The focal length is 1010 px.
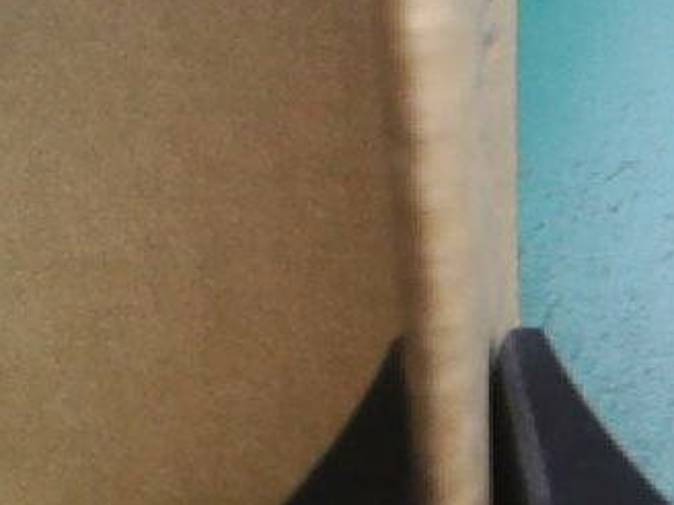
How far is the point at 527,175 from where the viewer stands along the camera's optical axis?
451 millimetres

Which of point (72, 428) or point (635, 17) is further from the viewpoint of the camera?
point (635, 17)

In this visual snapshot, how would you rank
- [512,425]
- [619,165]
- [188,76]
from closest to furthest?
[512,425], [188,76], [619,165]

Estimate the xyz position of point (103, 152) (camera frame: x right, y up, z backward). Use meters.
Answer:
(-0.037, 0.016, -0.166)

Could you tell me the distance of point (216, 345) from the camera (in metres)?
0.178

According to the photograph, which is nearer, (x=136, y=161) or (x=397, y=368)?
(x=397, y=368)

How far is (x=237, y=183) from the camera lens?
16.4 cm

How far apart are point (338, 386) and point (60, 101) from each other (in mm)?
65

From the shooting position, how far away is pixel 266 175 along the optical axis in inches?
6.37

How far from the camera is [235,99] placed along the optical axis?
0.517ft

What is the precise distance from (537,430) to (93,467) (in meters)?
0.117

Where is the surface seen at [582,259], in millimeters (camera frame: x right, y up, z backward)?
(106, -4, -433)

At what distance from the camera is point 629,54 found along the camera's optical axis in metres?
0.461

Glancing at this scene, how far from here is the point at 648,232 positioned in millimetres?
430

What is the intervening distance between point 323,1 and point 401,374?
6.5cm

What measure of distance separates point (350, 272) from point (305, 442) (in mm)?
34

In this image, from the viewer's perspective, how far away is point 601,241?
0.434 m

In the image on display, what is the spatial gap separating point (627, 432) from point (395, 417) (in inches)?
12.97

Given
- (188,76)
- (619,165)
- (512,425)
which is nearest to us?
(512,425)

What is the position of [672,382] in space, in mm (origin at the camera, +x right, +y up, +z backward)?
(135, -53, -407)

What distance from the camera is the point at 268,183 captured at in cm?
16.3

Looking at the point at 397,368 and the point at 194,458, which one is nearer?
the point at 397,368

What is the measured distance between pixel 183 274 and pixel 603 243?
0.296 meters
